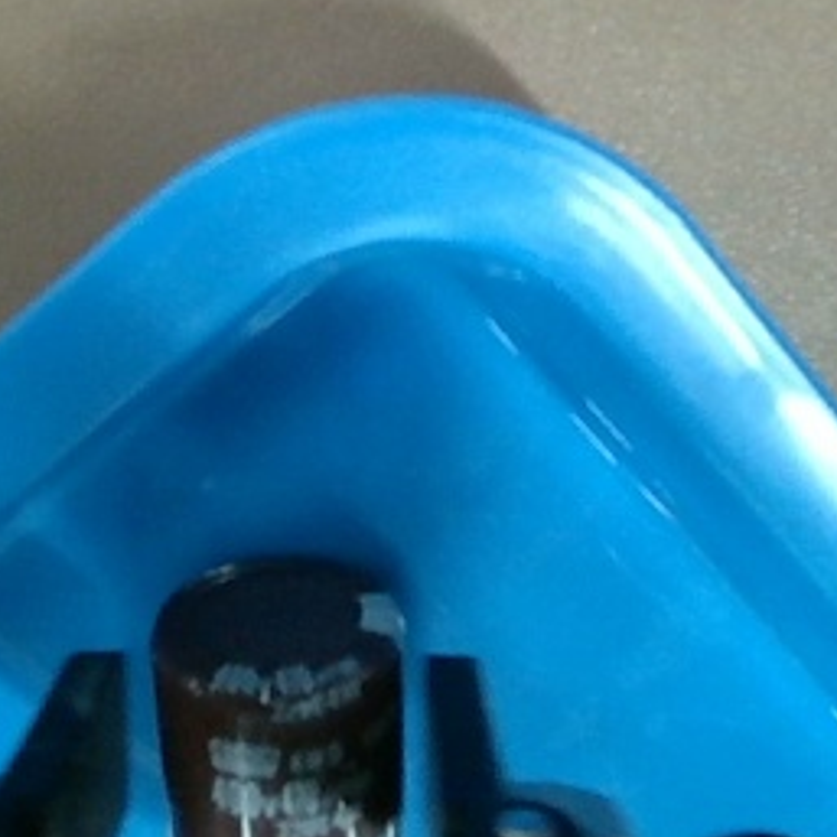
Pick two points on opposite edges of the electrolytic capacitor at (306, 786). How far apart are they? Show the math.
Real size ≈ 2.7 cm
Edges: (167, 786), (402, 786)
Size in pixels = 402 - 167 = 235 px
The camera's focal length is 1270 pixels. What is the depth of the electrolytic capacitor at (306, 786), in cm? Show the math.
Distance from the camera = focal length · real size / size in pixels = 1270 · 2.7 / 235 = 14.6 cm
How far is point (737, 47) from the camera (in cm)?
14.6
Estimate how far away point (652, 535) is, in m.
0.162
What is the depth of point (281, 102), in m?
0.145
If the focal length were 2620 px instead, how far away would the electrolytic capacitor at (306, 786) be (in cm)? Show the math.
Distance from the camera = focal length · real size / size in pixels = 2620 · 2.7 / 235 = 30.1 cm
